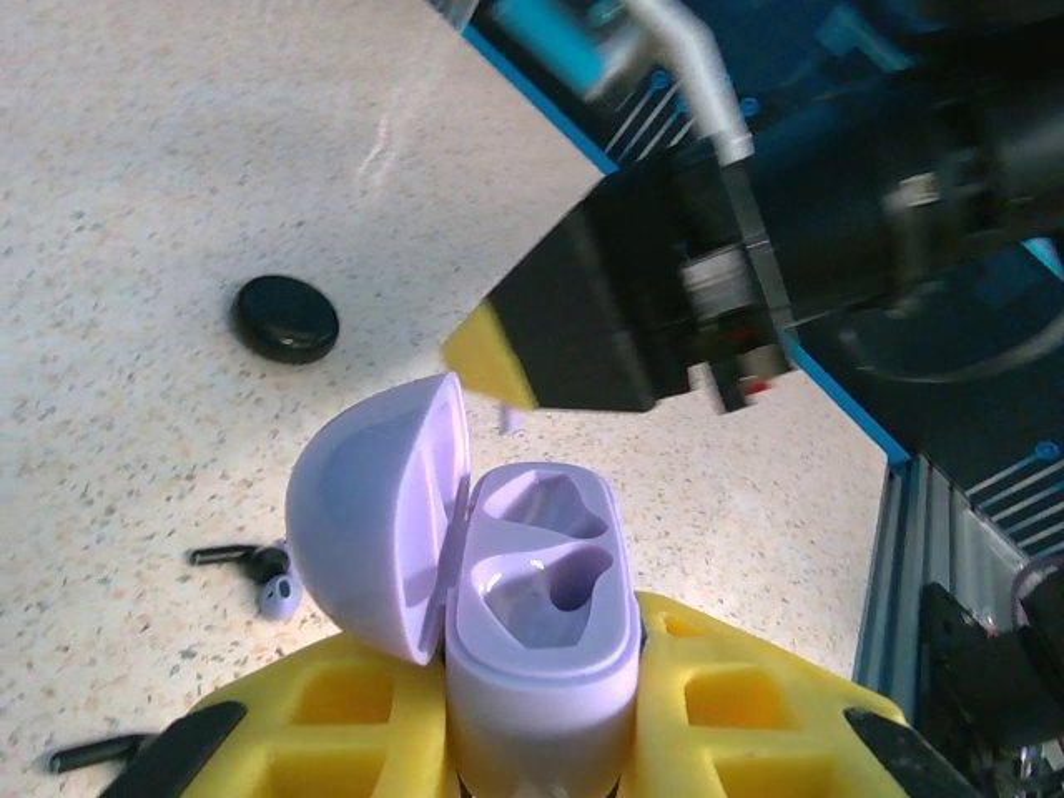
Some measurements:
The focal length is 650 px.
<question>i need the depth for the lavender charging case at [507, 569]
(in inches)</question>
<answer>2.8 in.</answer>
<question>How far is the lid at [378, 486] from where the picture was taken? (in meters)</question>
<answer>0.065 m.</answer>
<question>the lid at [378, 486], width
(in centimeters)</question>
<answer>2.0 cm.</answer>
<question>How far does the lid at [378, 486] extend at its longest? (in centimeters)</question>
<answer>2.9 cm.</answer>
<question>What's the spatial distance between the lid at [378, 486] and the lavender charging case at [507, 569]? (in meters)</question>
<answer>0.017 m.</answer>
